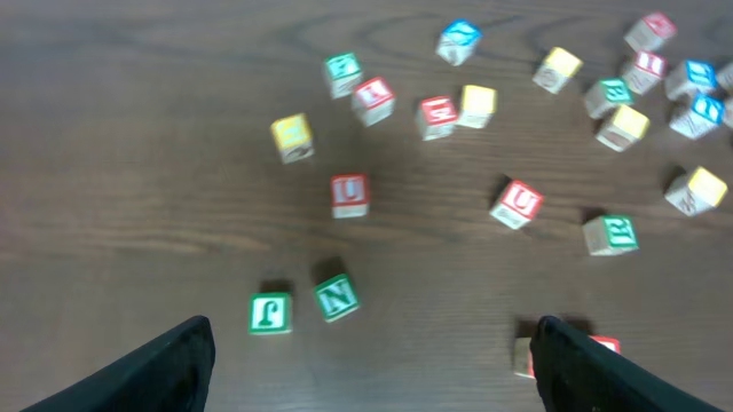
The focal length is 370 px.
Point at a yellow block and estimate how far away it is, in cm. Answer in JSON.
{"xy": [561, 61], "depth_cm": 39.8}
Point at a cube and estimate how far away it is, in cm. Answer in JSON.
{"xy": [695, 192], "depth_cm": 35.4}
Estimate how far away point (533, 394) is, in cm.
31.1
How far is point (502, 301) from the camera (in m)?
0.336
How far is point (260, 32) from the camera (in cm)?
42.5
